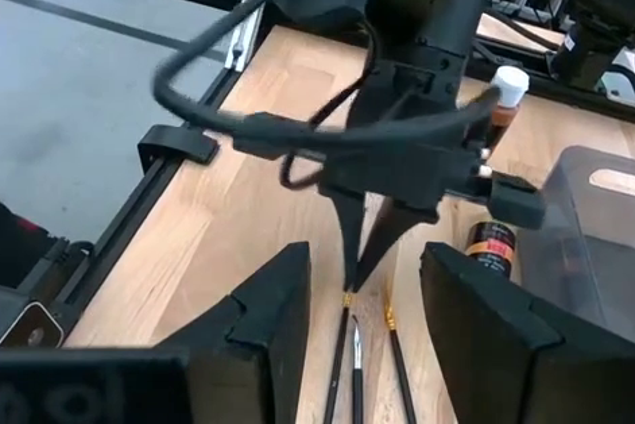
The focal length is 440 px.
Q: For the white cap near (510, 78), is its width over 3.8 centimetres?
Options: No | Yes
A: No
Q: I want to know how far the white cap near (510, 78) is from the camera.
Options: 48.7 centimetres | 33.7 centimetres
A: 33.7 centimetres
